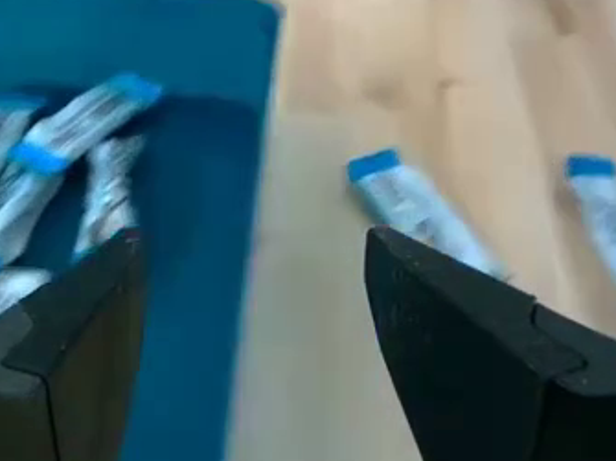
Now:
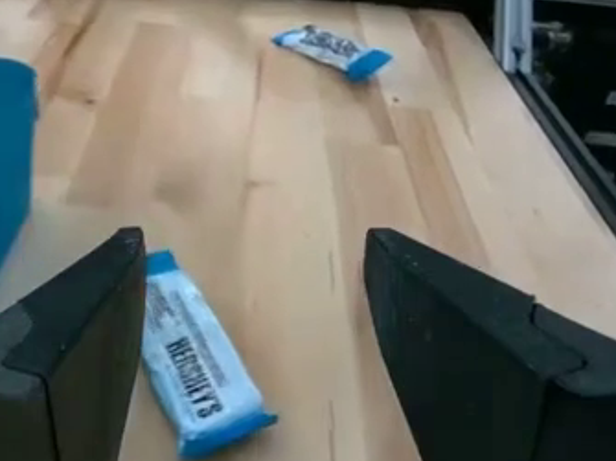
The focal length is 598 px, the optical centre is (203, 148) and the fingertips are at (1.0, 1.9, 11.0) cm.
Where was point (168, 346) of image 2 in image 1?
[417, 225]
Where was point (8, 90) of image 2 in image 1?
[250, 23]
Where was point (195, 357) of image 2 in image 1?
[437, 235]
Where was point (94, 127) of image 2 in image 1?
[292, 35]
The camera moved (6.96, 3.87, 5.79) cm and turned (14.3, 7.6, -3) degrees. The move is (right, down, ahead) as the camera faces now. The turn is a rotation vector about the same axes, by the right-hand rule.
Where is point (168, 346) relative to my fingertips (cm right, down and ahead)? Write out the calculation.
Match in image 1: (417, 225)
Lens distortion: small
With the camera's turn undone = (417, 225) rotated by (-14.3, -7.6, 3) degrees = (334, 389)
Parallax in x = 334 - 168 = 166 px
Pixels from centre = 334 - 203 = 131 px
Depth = (focal length * move right - pixels from centre * move ahead) / parallax = (598 * 6.96 - 131 * 5.79) / 166 = (4162.08 - 758.49) / 166 = 3403.59 / 166 = 20.5 cm
Right of the camera = (x - centre x) * depth / focal length = (168 - 203) * 20.5 / 598 = -1.2 cm
Down from the camera = (y - centre y) * depth / focal length = (346 - 148) * 20.5 / 598 = 6.8 cm
Offset = (right, down, depth) - fingertips = (-1.2, 6.8, 20.5) - (1.0, 1.9, 11.0) = (-2.2, 4.9, 9.5) cm
Between the fingers? no
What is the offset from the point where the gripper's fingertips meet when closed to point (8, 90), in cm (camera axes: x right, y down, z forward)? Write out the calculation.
Match in image 1: (250, 23)
Lens distortion: small
With the camera's turn undone = (250, 23) rotated by (-14.3, -7.6, 3) degrees = (172, 175)
Parallax in x = 172 - 8 = 164 px
Pixels from centre = 172 - 203 = -31 px
Depth = (focal length * move right - pixels from centre * move ahead) / parallax = (598 * 6.96 - (-31) * 5.79) / 164 = (4162.08 - (-179.49)) / 164 = 4341.57 / 164 = 26.5 cm
Right of the camera = (x - centre x) * depth / focal length = (8 - 203) * 26.5 / 598 = -8.6 cm
Down from the camera = (y - centre y) * depth / focal length = (90 - 148) * 26.5 / 598 = -2.6 cm
Offset = (right, down, depth) - fingertips = (-8.6, -2.6, 26.5) - (1.0, 1.9, 11.0) = (-9.6, -4.5, 15.5) cm
Between the fingers? no
